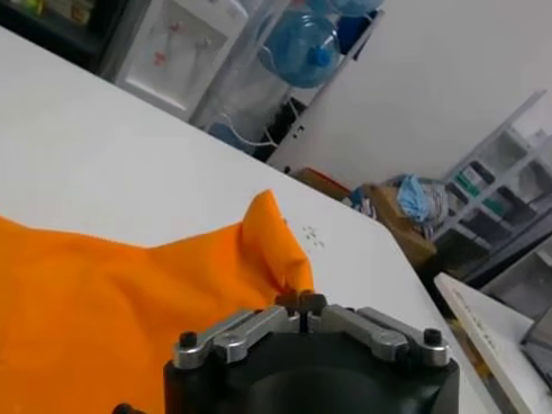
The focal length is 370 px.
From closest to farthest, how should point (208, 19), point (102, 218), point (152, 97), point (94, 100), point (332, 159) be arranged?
point (102, 218) → point (94, 100) → point (208, 19) → point (152, 97) → point (332, 159)

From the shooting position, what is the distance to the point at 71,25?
134.3cm

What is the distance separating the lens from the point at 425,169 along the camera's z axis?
244.4cm

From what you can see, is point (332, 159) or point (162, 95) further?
point (332, 159)

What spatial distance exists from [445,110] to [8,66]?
224.1cm

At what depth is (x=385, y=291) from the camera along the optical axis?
577 mm

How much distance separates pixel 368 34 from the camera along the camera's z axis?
143.4 cm

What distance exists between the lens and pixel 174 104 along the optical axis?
143.0 centimetres

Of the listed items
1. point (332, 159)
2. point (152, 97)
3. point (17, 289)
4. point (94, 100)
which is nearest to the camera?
point (17, 289)

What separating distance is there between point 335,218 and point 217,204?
0.27 meters

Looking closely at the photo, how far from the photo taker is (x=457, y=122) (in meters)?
2.25

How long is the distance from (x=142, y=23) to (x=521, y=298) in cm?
255.2

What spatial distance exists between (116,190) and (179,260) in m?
0.12

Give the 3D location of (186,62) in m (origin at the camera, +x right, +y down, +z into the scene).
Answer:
(-0.328, -0.526, 1.352)

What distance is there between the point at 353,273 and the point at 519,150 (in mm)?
2473

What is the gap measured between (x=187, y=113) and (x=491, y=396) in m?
1.32

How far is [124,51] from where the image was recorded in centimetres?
132.9

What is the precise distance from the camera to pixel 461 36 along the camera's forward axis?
1.90m

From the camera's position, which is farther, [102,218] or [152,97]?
[152,97]

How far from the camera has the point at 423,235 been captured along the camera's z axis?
237.2 cm

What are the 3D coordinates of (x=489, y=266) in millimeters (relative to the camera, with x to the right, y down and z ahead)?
(1507, 416, 2564)

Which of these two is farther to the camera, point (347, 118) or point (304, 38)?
point (347, 118)

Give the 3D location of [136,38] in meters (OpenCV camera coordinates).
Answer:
(-0.471, -0.566, 1.251)
